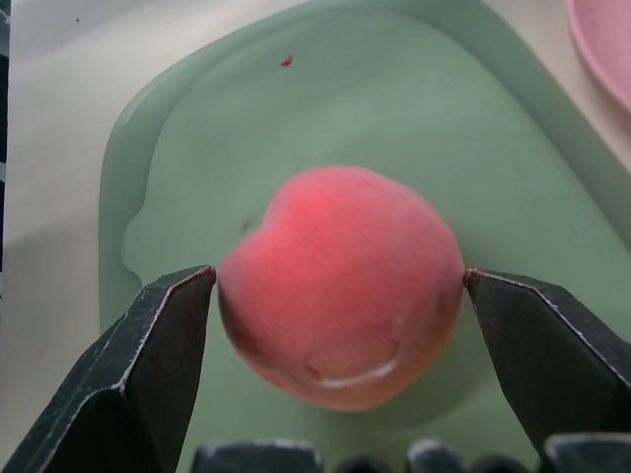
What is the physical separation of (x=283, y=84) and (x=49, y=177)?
0.14 meters

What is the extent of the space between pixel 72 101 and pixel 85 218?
0.09 m

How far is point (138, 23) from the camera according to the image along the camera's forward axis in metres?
0.25

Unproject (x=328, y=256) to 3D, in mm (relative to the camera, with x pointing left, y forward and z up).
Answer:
(-4, 83, -4)

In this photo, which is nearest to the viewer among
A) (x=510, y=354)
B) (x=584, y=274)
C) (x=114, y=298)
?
(x=510, y=354)

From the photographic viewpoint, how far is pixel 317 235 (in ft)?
0.28

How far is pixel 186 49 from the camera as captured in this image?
0.22 m

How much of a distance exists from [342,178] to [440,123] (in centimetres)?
8.3

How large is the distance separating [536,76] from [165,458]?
0.18 m

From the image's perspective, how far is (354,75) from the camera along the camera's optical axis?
178 millimetres

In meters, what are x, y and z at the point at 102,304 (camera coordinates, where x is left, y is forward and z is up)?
(0.089, 0.165, -0.029)

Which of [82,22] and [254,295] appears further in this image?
[82,22]

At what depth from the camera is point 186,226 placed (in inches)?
6.61

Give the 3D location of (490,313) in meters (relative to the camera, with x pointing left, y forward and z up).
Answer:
(-0.041, 0.087, -0.018)

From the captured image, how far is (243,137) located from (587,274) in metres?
0.14

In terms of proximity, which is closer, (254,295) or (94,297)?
(254,295)

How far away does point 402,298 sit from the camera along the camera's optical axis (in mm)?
81

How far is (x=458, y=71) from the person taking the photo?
16.5 cm

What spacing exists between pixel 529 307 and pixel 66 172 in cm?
22.3

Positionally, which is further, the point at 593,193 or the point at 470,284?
the point at 593,193

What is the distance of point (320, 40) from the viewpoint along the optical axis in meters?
0.19

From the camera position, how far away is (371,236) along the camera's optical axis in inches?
3.27

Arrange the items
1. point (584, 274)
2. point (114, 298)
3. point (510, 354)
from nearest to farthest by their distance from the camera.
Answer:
point (510, 354)
point (584, 274)
point (114, 298)
